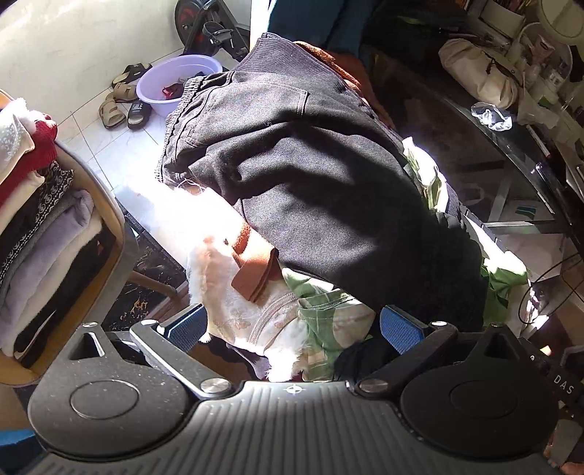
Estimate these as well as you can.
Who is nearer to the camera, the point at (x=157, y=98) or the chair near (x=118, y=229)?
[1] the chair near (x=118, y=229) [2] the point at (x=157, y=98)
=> 1
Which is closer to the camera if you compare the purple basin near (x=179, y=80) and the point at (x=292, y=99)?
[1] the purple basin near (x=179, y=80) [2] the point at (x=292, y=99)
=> 2
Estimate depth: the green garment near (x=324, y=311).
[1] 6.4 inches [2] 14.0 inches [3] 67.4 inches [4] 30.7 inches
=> 2
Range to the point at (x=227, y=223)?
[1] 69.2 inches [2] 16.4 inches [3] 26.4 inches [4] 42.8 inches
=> 2
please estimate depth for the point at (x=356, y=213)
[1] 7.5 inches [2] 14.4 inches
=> 2
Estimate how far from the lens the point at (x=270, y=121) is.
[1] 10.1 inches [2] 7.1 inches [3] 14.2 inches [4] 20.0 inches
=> 3
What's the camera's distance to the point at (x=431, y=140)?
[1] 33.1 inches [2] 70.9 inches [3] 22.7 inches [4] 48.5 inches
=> 1
